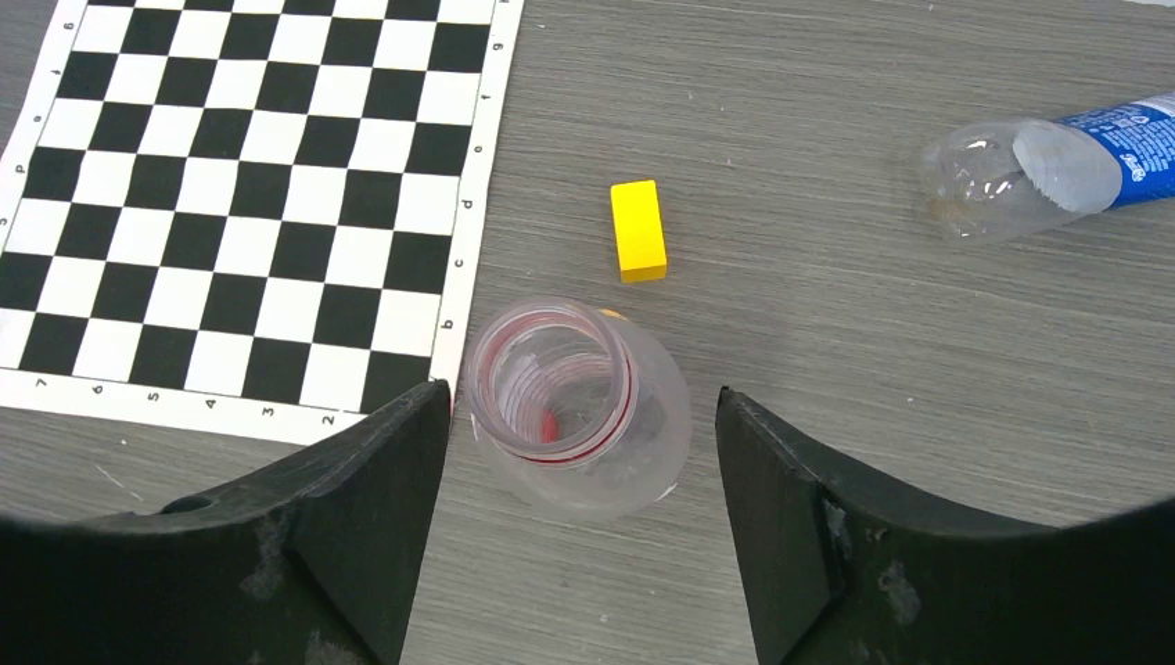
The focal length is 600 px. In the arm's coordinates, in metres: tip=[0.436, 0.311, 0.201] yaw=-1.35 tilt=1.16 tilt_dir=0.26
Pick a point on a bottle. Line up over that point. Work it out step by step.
Bottle: at (1017, 173)
Spot straight below the gripper: (619, 456)
Offset right in the picture ≈ 0.195 m
Offset up in the picture ≈ 0.126 m
Picture right, in the arm's axes = (cos(yaw), sin(yaw)) = (cos(-1.35), sin(-1.35)) = (0.219, -0.976)
Picture up, in the arm's axes = (-sin(yaw), cos(yaw)) = (0.976, 0.219)
Move = offset right × picture right + offset up × picture up = 0.195 × (0.219, -0.976) + 0.126 × (0.976, 0.219) = (0.166, -0.163) m
New position = tip + move = (0.436, 0.311) + (0.166, -0.163) = (0.602, 0.148) m
Distance to move = √(0.166² + (-0.163)²) = 0.233 m
Lined up before the move (within 0.02 m)? 0.233 ≥ 0.02, so no
